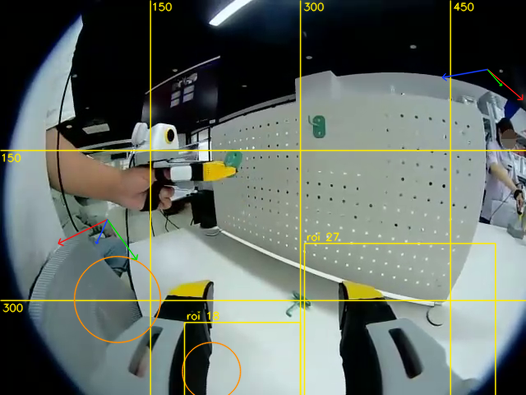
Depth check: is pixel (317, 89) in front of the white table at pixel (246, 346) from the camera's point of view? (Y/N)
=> N.
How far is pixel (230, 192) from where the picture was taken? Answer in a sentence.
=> The estimated depth of pixel (230, 192) from the camera is 52.4 cm.
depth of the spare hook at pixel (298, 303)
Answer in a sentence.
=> Measured from the camera, the spare hook at pixel (298, 303) is 28.3 cm away.
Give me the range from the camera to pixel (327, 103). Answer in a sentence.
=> Pixel (327, 103) appears at a camera distance of 27.5 cm.
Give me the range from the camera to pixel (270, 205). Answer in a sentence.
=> Pixel (270, 205) appears at a camera distance of 42.4 cm.
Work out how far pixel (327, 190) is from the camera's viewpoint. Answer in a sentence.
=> Pixel (327, 190) lies at roughly 31.8 cm from the camera.
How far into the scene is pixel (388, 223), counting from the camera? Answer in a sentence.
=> The range from the camera to pixel (388, 223) is 25.0 cm.
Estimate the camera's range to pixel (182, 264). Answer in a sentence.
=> In camera coordinates, pixel (182, 264) has a depth of 39.5 cm.
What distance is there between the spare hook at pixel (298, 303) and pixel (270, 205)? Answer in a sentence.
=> The vector from the spare hook at pixel (298, 303) to pixel (270, 205) has a length of 23.5 cm.
